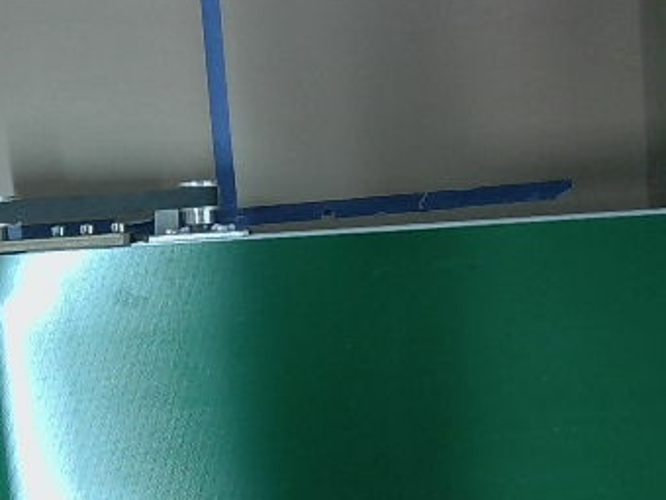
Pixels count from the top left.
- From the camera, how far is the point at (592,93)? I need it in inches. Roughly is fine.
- About 20 in
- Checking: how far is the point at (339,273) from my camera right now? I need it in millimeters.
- About 430 mm
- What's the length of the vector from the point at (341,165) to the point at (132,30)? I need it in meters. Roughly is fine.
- About 0.13 m
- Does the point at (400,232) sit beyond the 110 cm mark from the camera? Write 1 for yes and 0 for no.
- 0
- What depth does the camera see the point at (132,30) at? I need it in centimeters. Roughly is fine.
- About 48 cm
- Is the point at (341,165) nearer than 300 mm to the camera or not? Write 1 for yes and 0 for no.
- 0
